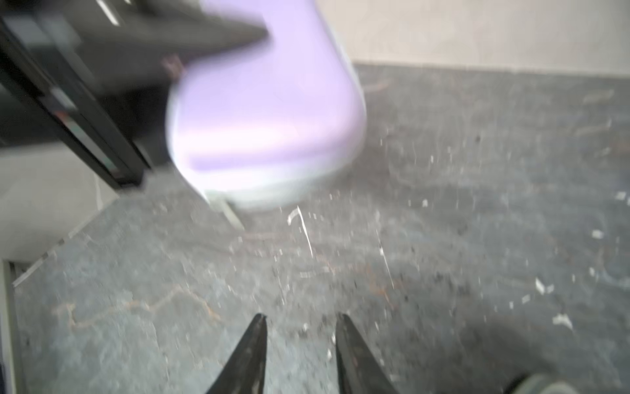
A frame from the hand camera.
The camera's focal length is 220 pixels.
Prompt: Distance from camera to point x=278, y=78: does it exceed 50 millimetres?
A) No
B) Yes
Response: B)

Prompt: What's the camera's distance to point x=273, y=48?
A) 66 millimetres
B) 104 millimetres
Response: B)

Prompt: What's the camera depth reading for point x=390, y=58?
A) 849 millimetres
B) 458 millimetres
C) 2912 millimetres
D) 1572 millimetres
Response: B)

